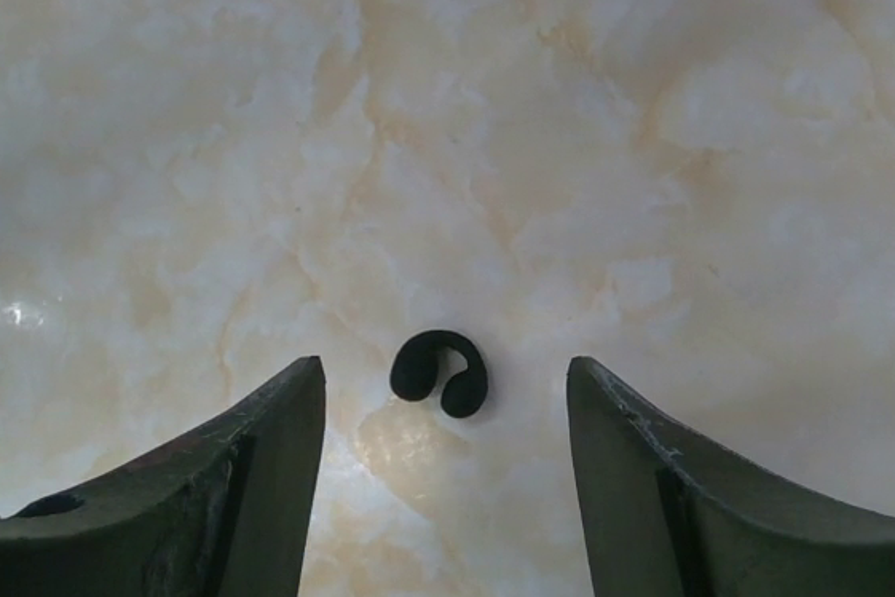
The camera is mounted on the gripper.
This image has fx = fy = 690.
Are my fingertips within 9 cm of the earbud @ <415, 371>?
yes
